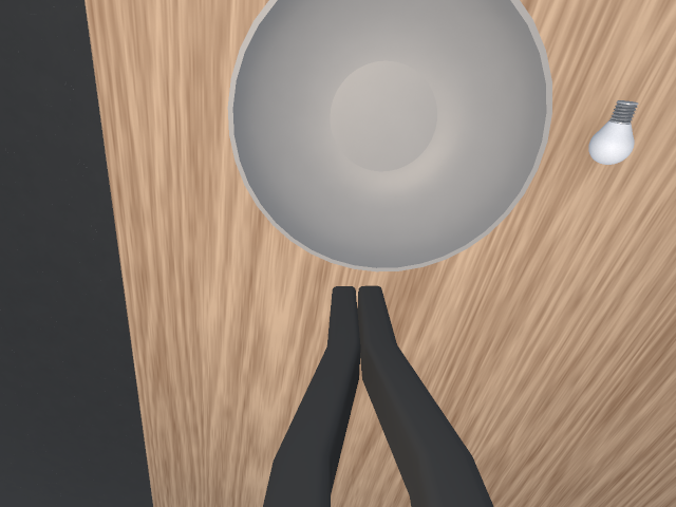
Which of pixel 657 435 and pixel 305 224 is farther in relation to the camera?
pixel 657 435

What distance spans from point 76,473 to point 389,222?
2086 mm

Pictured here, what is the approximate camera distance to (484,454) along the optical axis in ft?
1.442

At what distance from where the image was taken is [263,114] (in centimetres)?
25.2

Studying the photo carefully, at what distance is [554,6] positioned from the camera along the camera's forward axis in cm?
23.2

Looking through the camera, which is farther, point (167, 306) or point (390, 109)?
point (167, 306)

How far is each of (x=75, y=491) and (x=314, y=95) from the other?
7.412ft

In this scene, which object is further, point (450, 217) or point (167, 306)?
point (167, 306)

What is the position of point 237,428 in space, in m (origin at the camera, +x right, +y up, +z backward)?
(-0.116, -0.201, -0.458)

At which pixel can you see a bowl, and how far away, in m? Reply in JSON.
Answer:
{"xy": [389, 124], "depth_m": 0.270}

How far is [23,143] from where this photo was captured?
3.198ft

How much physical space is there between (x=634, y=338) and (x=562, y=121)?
0.685ft

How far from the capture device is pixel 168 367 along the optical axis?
0.418m

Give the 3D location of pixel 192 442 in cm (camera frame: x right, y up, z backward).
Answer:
(-17.5, -22.7, -48.0)

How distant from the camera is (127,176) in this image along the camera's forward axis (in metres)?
0.313

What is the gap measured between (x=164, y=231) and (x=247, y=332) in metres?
0.121

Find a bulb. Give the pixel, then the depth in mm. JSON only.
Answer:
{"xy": [615, 135], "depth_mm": 245}

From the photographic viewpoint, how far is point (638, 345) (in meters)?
0.347

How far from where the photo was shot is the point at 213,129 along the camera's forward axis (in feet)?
0.944
